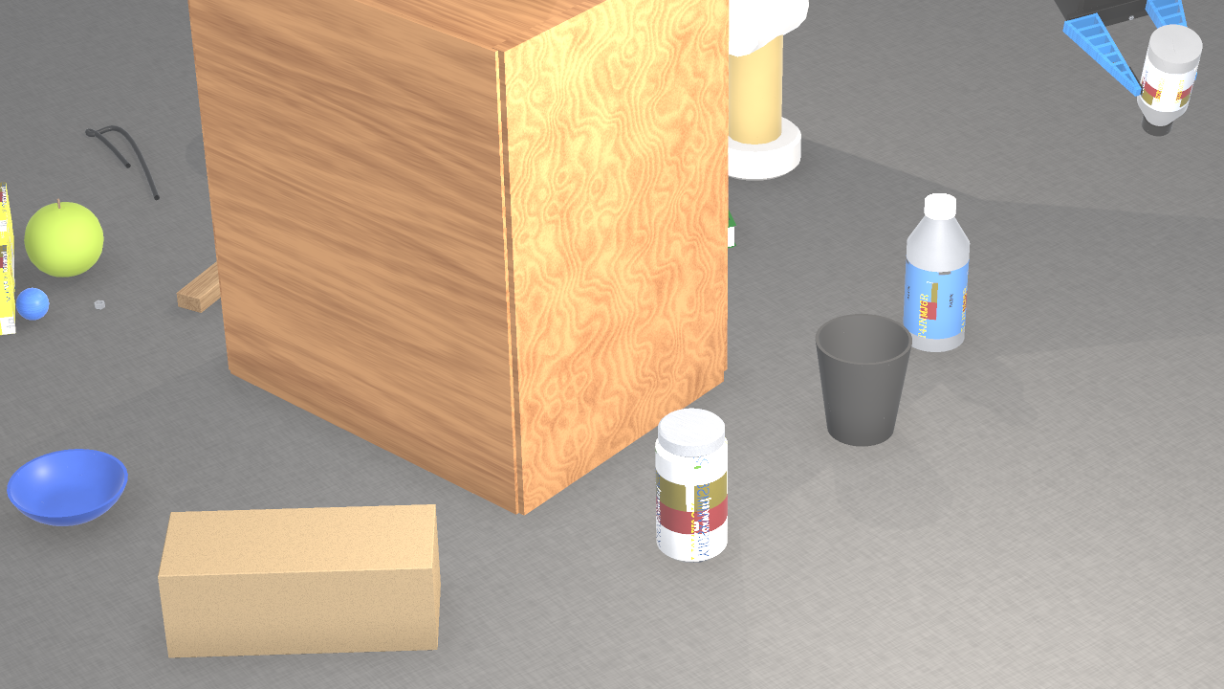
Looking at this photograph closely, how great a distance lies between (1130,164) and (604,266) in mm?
821

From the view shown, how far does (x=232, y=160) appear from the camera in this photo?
8.005 feet

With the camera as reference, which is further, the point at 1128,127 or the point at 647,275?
the point at 1128,127

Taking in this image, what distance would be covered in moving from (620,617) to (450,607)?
0.14 m

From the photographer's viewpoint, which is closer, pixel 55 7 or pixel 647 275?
pixel 647 275

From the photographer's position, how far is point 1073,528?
2347 mm

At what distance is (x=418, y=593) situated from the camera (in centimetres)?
218.6

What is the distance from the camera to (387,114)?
2.26 meters

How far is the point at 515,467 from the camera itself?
92.74 inches

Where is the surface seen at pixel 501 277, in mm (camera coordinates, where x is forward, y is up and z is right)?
(2255, 56, -93)

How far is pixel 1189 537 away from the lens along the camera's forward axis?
91.84 inches

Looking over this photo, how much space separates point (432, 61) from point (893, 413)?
22.25 inches

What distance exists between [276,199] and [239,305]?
6.05 inches

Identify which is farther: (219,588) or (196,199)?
(196,199)

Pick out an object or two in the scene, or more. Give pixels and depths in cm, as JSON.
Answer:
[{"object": "bowl", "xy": [68, 486], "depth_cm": 242.2}, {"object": "jar", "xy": [691, 485], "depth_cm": 226.4}]

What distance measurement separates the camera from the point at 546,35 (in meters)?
2.17

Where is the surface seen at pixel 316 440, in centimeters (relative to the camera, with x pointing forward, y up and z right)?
(248.7, -8.9, -27.5)

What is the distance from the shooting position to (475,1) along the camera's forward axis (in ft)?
7.30
